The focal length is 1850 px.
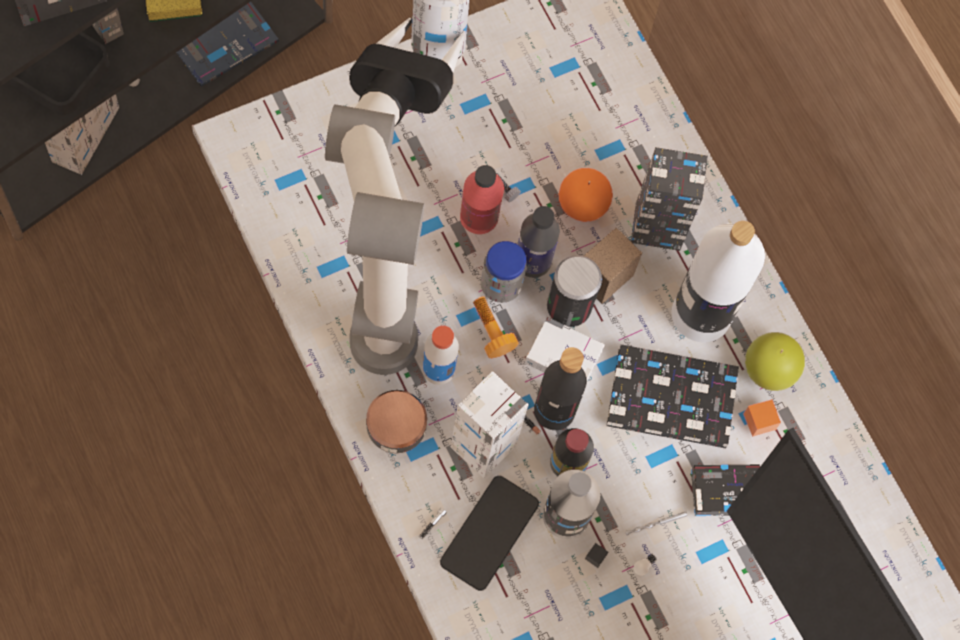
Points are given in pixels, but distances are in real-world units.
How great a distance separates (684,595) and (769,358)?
1.153 feet

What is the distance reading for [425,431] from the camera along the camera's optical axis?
101.85 inches

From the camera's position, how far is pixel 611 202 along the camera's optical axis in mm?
2694

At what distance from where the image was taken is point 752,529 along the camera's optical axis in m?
2.397

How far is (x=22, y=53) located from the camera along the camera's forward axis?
3100mm

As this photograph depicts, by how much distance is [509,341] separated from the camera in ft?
8.552

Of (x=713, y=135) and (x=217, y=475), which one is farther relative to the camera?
(x=217, y=475)

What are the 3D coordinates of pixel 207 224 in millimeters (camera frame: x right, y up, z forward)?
(-533, 187, 3611)

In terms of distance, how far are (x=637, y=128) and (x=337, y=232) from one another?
482mm

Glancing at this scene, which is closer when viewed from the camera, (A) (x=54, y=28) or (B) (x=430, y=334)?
(B) (x=430, y=334)

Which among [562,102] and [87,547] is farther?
[87,547]

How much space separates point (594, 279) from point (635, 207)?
212 millimetres

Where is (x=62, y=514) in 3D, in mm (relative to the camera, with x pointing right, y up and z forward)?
(-768, -358, 3398)

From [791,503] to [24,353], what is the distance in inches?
70.47

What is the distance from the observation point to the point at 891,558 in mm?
2580

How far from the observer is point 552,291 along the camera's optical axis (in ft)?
8.529

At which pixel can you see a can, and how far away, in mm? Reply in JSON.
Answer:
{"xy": [574, 290], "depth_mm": 2557}

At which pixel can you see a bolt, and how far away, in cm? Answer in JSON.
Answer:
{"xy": [494, 331], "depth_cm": 262.3}

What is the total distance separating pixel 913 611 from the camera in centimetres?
255.6
